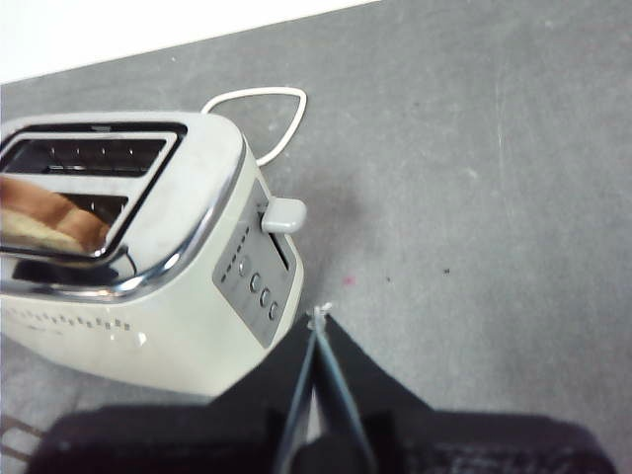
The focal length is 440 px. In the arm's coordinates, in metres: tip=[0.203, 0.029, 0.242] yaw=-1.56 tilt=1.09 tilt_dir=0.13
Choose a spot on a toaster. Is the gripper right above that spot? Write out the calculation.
Toaster: pixel (185, 293)
Where the gripper would land: below the picture
Error right in the picture: about -0.095 m
Error up in the picture: about 0.070 m
Picture right, in the arm's axes = (cos(yaw), sin(yaw)) = (cos(-1.56), sin(-1.56)) = (0.011, -1.000)
Picture up, in the arm's axes = (-sin(yaw), cos(yaw)) = (1.000, 0.011)
Move = error right * picture right + error up * picture up = -0.095 * (0.011, -1.000) + 0.070 * (1.000, 0.011) = (0.069, 0.096) m
New position = tip + move = (0.203, 0.029) + (0.069, 0.096) = (0.272, 0.125) m
Distance to move = sqrt(0.069^2 + 0.096^2) = 0.118 m
Lined up (within 0.02 m)? 0.118 >= 0.02, so no
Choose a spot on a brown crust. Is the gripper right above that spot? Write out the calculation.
Brown crust: pixel (44, 206)
Where the gripper would land: below the picture
Error right in the picture: about -0.170 m
Error up in the picture: about 0.112 m
Picture right, in the arm's axes = (cos(yaw), sin(yaw)) = (cos(-1.56), sin(-1.56)) = (0.011, -1.000)
Picture up, in the arm's axes = (-sin(yaw), cos(yaw)) = (1.000, 0.011)
Move = error right * picture right + error up * picture up = -0.170 * (0.011, -1.000) + 0.112 * (1.000, 0.011) = (0.110, 0.171) m
New position = tip + move = (0.203, 0.029) + (0.110, 0.171) = (0.313, 0.200) m
Distance to move = sqrt(0.110^2 + 0.171^2) = 0.203 m
Lined up (within 0.02 m)? 0.203 >= 0.02, so no
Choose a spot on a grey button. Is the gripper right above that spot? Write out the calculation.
Grey button: pixel (273, 313)
Where the gripper would land: below the picture
Error right in the picture: about -0.074 m
Error up in the picture: about 0.107 m
Picture right, in the arm's axes = (cos(yaw), sin(yaw)) = (cos(-1.56), sin(-1.56)) = (0.011, -1.000)
Picture up, in the arm's axes = (-sin(yaw), cos(yaw)) = (1.000, 0.011)
Move = error right * picture right + error up * picture up = -0.074 * (0.011, -1.000) + 0.107 * (1.000, 0.011) = (0.106, 0.075) m
New position = tip + move = (0.203, 0.029) + (0.106, 0.075) = (0.309, 0.104) m
Distance to move = sqrt(0.106^2 + 0.075^2) = 0.130 m
Lined up (within 0.02 m)? 0.130 >= 0.02, so no
